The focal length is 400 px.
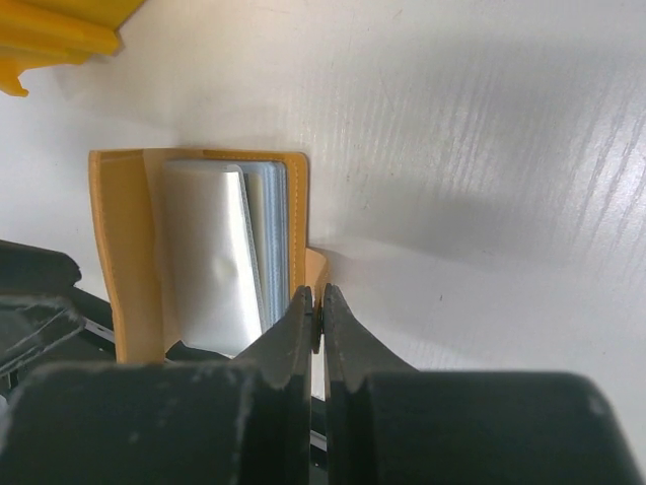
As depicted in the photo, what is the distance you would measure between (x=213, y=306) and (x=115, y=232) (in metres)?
0.058

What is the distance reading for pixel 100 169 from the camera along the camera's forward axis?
0.456 feet

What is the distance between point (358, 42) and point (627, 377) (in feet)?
0.511

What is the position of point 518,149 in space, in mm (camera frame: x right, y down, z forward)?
(68, -32, 136)

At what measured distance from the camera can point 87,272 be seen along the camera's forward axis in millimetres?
262

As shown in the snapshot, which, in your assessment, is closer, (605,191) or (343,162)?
(605,191)

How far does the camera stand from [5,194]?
0.286 meters

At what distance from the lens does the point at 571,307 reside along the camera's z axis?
0.139 metres

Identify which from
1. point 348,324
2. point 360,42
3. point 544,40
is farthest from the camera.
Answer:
point 360,42

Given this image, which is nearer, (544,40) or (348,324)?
(348,324)

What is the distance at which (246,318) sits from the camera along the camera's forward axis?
18.3 centimetres

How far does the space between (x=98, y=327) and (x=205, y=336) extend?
121 mm

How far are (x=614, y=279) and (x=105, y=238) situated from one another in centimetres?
18.0

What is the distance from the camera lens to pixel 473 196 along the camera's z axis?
0.479 ft

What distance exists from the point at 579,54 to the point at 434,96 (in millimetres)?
45

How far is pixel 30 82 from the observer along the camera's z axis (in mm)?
245

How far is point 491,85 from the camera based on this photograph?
0.136 metres

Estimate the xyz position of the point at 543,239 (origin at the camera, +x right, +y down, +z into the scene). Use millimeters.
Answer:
(78, -1, 139)

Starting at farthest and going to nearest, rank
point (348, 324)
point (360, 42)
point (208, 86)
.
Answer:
point (208, 86)
point (360, 42)
point (348, 324)

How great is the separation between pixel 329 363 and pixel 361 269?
0.308 feet

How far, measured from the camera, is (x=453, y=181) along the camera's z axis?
0.485 feet

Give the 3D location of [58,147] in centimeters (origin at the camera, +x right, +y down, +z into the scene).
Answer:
(-16.6, -6.0, 24.7)

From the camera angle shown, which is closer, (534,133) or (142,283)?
(534,133)
